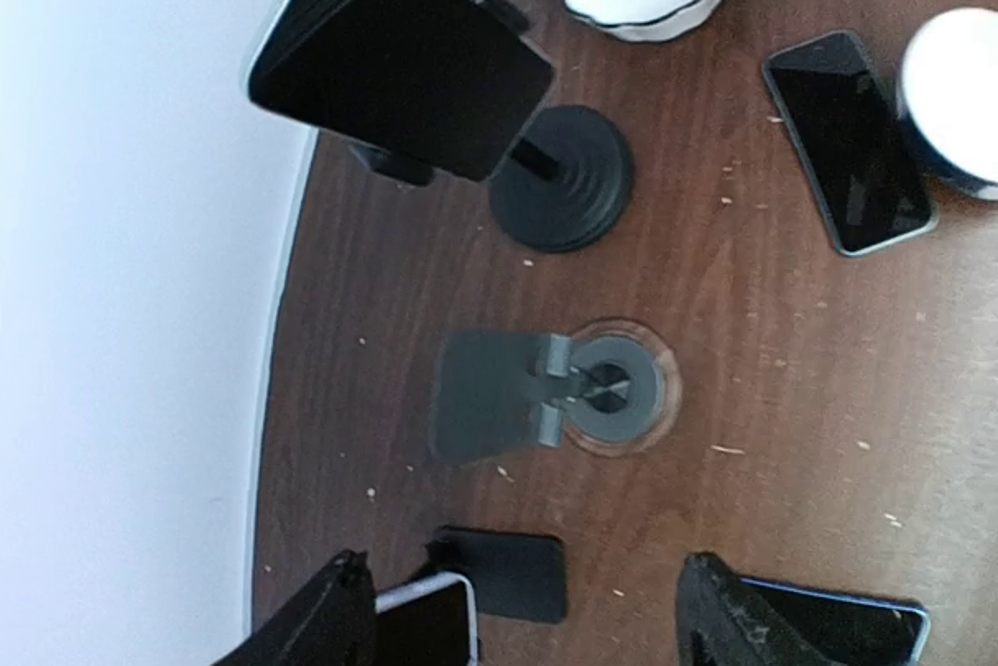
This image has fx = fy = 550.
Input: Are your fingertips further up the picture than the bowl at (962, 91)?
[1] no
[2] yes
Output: 1
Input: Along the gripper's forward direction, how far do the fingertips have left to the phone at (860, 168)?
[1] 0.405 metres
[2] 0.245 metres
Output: 2
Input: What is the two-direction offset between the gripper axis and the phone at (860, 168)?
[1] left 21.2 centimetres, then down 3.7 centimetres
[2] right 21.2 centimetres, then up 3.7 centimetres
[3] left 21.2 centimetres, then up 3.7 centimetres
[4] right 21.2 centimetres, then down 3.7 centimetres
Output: 2
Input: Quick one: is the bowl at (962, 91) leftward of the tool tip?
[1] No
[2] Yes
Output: 1
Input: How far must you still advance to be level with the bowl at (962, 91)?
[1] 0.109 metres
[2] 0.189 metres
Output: 2
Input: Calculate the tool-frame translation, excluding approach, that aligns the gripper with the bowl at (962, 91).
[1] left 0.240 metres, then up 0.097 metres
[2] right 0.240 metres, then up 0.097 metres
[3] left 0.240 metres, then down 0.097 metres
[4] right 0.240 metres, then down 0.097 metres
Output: 2
